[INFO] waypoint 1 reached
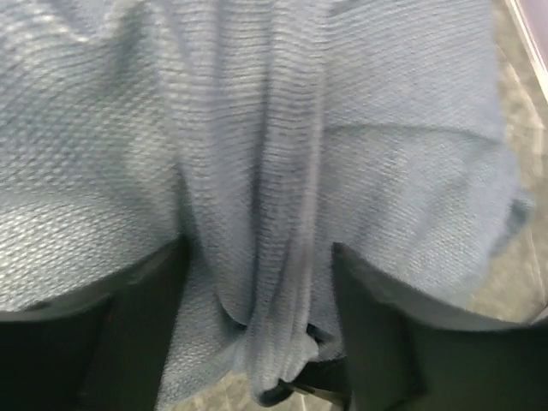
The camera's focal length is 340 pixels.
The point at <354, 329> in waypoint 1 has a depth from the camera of 10.5 centimeters.
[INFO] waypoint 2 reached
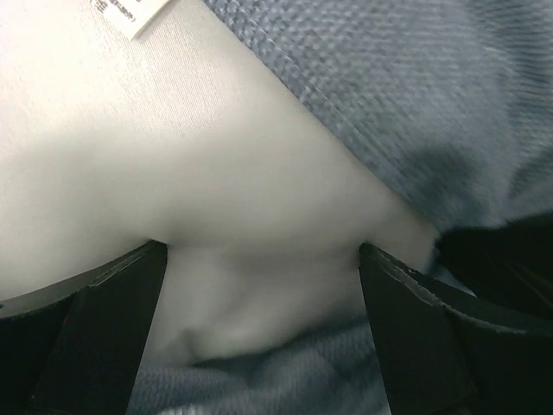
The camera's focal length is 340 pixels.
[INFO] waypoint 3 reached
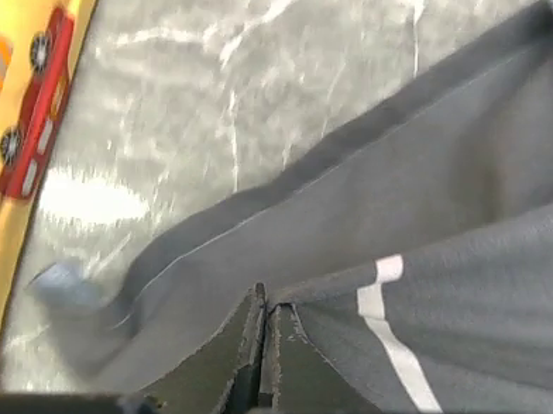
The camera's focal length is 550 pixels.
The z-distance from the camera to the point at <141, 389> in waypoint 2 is 14.0 centimeters.
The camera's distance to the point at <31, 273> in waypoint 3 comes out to 32.1 centimeters.
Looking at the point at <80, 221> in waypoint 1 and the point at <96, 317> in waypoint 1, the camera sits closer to the point at <96, 317> in waypoint 1.
